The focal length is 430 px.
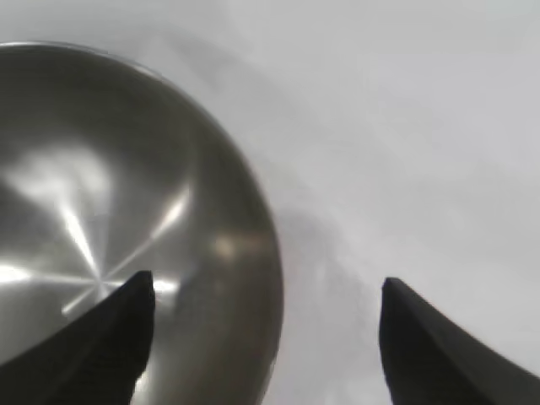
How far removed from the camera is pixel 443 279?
9.47 inches

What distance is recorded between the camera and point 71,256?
236 millimetres

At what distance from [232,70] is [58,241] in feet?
0.453

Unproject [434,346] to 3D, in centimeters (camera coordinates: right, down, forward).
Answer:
(3.3, 3.1, 8.9)

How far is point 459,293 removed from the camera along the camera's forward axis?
0.239m

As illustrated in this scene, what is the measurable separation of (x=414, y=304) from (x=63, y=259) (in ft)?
0.646

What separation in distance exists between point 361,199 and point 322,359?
9.0cm

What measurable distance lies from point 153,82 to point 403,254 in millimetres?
167

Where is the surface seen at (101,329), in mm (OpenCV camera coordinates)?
(-35, 28, 89)

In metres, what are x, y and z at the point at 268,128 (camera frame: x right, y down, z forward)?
(-0.002, -0.038, 0.256)

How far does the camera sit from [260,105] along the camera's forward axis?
0.258 m

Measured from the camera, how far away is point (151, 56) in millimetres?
264

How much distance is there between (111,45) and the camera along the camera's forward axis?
26.5 cm

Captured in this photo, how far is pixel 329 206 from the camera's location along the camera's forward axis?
248 mm

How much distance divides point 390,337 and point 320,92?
0.176m

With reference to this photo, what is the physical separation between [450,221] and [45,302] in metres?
0.226

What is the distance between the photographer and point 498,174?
251mm

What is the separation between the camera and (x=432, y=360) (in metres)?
0.090
